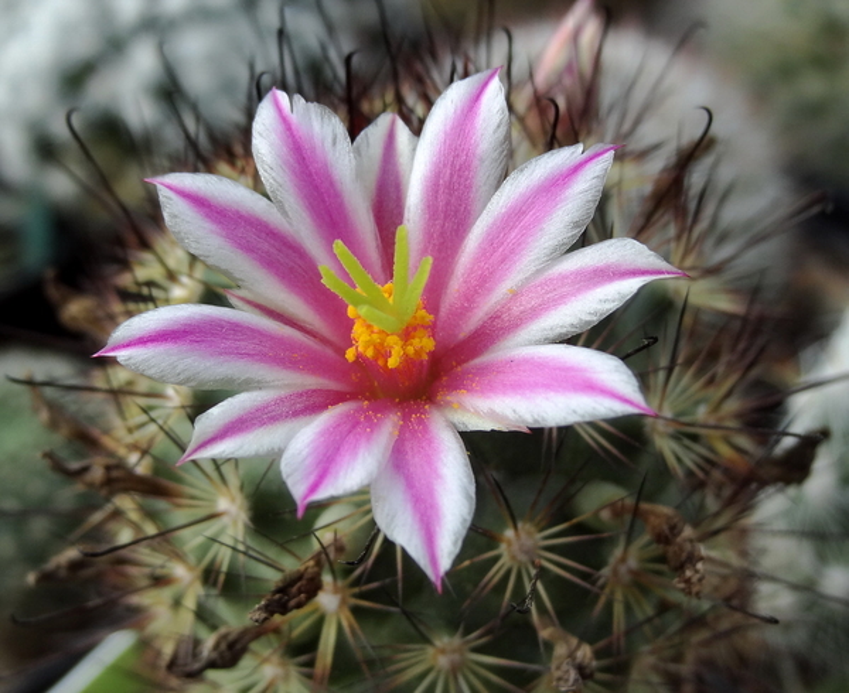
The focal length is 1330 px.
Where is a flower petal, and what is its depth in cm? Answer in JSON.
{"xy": [224, 351], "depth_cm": 8.6}
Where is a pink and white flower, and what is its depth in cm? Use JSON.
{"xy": [395, 325], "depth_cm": 8.6}
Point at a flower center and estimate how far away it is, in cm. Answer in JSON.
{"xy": [385, 310], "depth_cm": 8.7}
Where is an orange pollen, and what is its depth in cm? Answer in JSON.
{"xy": [392, 341], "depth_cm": 8.8}
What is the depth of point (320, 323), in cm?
9.2
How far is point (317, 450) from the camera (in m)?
0.081
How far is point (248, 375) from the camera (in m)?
0.086
